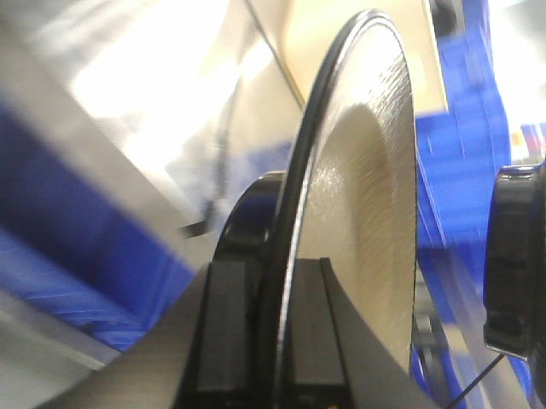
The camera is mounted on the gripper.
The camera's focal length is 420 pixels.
Compared with point (484, 150), is point (205, 370) closer to the camera?
Answer: Yes
Which has the larger distance to the camera, point (187, 136) or point (349, 139)? Reply in plain English.
Answer: My answer is point (187, 136).
Is point (148, 182) further away from the camera than point (69, 112)?
Answer: Yes
Quick sanity check: point (251, 41) more than 100 cm out from the camera?
Answer: No
